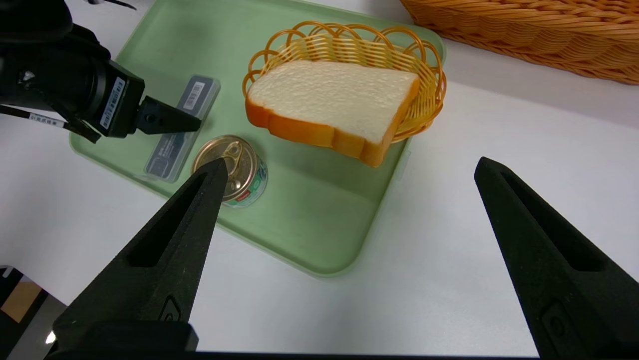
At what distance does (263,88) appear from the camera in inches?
10.85

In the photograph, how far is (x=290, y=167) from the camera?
1.070 feet

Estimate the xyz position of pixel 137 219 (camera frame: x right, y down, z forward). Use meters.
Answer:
(-0.199, 0.040, 0.347)

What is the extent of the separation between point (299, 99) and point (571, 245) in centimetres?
21.6

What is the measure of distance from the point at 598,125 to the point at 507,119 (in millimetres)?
72

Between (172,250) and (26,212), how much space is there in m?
0.438

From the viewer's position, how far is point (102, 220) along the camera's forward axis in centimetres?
35.5

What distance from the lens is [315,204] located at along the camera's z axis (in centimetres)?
30.9

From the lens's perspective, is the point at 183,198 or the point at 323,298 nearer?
the point at 183,198

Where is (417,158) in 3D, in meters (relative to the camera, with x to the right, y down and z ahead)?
(0.090, -0.023, 0.304)

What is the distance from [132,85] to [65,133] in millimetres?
244

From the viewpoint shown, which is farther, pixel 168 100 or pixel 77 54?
pixel 168 100

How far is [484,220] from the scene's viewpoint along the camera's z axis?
276 mm

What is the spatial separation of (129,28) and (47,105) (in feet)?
0.902

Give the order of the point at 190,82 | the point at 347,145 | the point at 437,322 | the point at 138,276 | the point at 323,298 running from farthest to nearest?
the point at 190,82
the point at 323,298
the point at 437,322
the point at 347,145
the point at 138,276

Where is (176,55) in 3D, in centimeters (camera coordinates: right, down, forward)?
(-18.2, -15.9, 40.4)

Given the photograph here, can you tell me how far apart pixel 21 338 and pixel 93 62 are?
44.6cm

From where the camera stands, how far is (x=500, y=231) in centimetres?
9.6

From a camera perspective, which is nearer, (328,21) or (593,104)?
(593,104)

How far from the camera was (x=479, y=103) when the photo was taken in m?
0.308

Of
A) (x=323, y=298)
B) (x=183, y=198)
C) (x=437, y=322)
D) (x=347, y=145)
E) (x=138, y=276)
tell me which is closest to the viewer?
(x=138, y=276)

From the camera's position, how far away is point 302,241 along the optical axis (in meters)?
0.301

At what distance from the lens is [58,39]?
0.668ft
